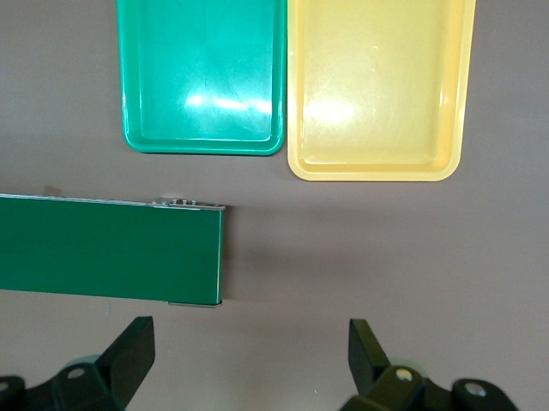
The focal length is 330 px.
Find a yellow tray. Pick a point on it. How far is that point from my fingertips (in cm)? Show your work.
Where the fingertips would meet: pixel (254, 327), depth ≈ 16.4 cm
Yellow tray: pixel (378, 68), depth ≈ 50.9 cm
Ahead = object depth - fingertip depth = 50.9 - 16.4 = 34.5 cm
Right of the fingertips ≈ 16.8 cm
Down from the fingertips ≈ -27.4 cm
Total distance = sqrt(ahead^2 + right^2 + down^2) = sqrt(34.5^2 + 16.8^2 + (-27.4)^2) = 47.2 cm
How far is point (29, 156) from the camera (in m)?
0.552
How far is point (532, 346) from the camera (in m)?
0.580
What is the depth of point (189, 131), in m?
0.536
